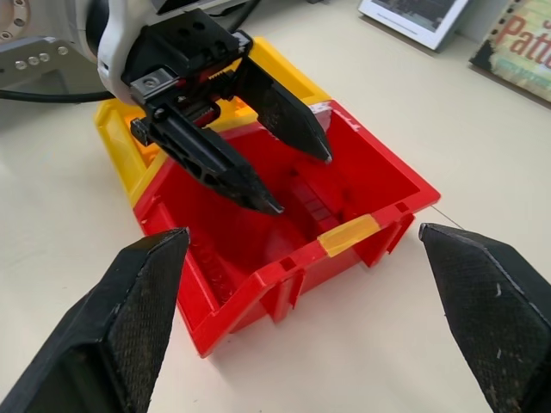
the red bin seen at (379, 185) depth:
0.257 m
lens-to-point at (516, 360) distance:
0.063 m
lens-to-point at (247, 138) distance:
0.231 m
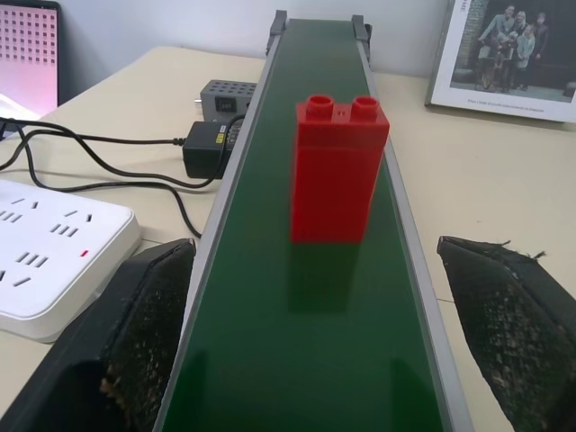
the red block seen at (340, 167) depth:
0.131 m
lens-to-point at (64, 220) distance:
0.221 m
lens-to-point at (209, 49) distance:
0.558 m
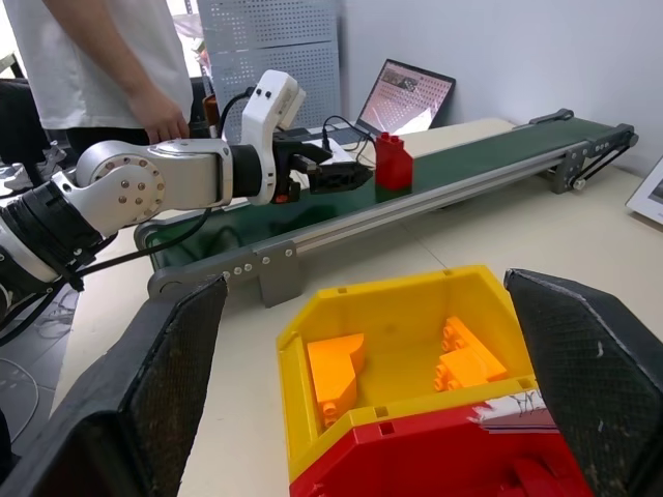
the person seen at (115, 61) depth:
0.777 m
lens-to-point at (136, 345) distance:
0.066 m
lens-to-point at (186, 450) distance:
0.075 m
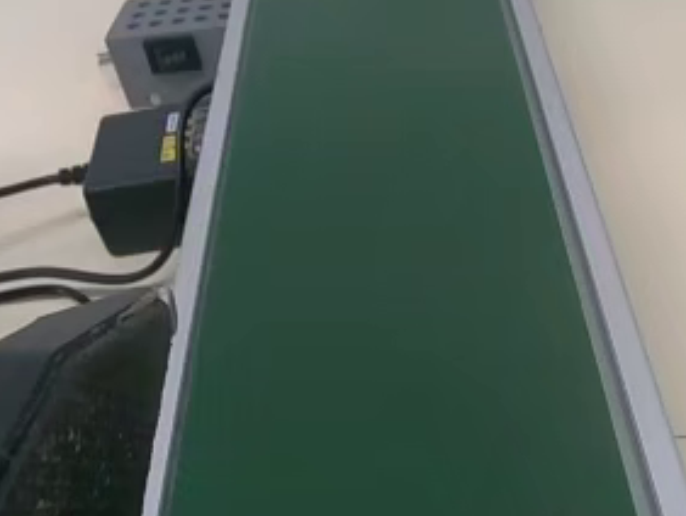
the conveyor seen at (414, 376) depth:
0.189 m
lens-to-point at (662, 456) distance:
0.166 m
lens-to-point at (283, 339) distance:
0.202 m
